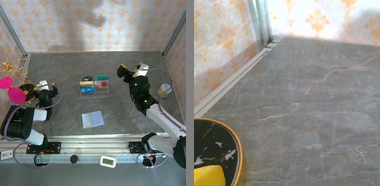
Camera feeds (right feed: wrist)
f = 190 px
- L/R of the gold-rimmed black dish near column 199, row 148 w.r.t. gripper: left
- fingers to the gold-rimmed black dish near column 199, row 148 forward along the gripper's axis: 9.1 cm
